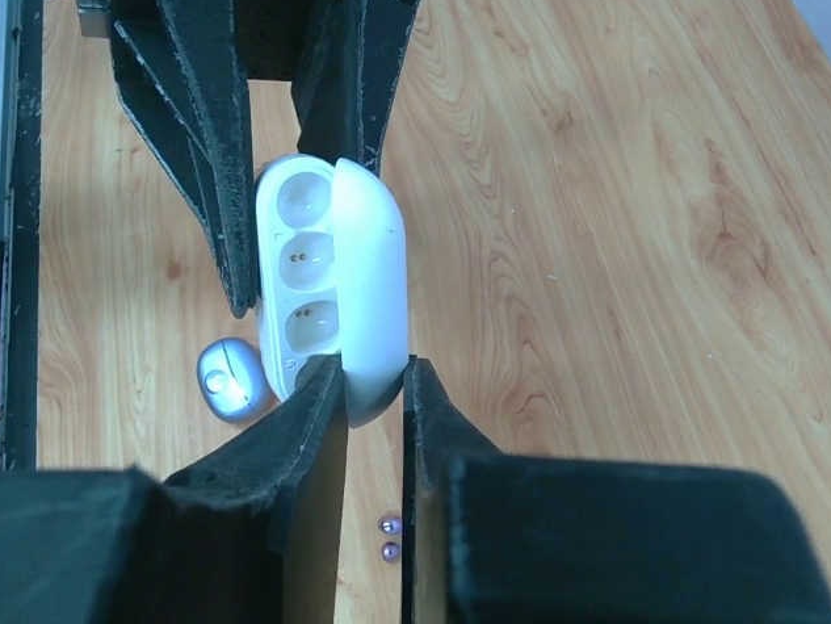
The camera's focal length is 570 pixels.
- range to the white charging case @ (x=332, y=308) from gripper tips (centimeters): 2
